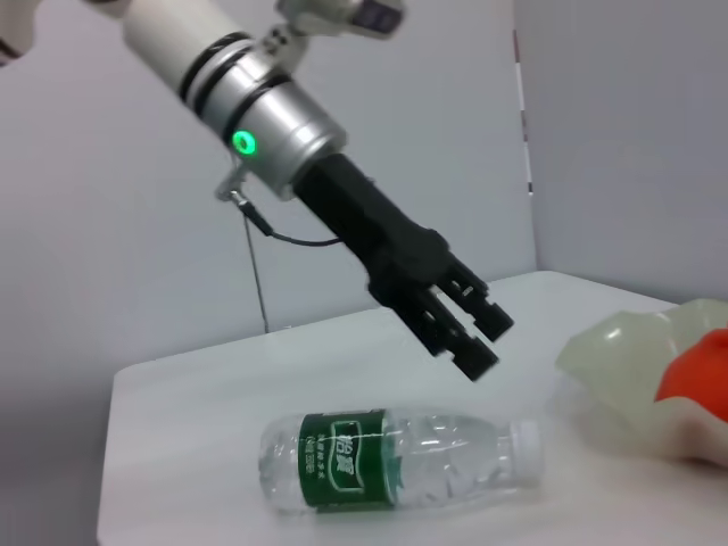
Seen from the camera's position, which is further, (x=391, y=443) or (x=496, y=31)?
(x=496, y=31)

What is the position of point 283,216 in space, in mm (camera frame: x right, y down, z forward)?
(-111, -73, 867)

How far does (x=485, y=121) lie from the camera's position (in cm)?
94.1

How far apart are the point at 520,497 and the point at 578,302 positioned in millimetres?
436

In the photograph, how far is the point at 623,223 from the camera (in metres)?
0.83

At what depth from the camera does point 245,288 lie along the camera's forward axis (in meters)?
0.87

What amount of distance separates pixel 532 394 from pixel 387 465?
0.21 m

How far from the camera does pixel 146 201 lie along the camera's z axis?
31.88 inches

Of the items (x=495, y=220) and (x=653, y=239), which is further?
(x=495, y=220)

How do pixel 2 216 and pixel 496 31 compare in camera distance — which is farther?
pixel 496 31

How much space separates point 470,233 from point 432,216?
64 millimetres

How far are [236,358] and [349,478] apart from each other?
1.313 ft

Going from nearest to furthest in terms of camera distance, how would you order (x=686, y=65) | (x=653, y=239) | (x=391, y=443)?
(x=391, y=443) → (x=686, y=65) → (x=653, y=239)

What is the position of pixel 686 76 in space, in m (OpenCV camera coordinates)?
(0.315, -0.198, 0.696)

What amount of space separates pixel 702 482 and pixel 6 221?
2.352ft

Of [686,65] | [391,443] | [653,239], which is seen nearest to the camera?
[391,443]

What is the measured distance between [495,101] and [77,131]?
528mm

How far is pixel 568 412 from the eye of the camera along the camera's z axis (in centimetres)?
54.0

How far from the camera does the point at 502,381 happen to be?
2.027ft

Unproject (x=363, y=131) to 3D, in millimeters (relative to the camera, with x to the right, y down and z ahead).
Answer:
(-10, -185, 886)

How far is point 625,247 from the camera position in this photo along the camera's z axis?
0.84 meters

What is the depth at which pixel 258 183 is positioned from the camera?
850 mm

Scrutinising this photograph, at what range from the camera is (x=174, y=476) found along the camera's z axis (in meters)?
0.53
